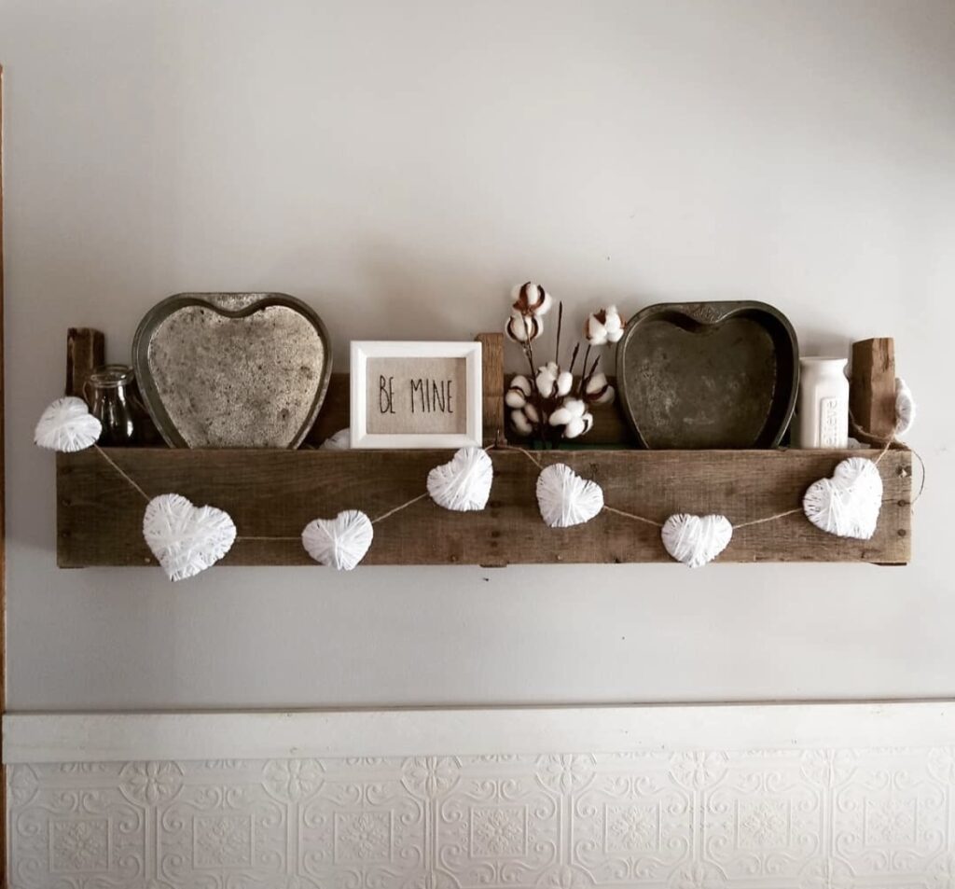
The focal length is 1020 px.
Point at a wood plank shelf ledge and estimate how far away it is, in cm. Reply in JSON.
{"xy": [509, 506], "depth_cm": 120.8}
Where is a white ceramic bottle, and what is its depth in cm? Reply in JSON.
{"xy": [823, 403], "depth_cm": 122.9}
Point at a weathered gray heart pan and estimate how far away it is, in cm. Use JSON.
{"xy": [232, 369], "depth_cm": 122.3}
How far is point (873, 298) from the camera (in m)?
1.324
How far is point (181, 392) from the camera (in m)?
1.221
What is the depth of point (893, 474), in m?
1.223
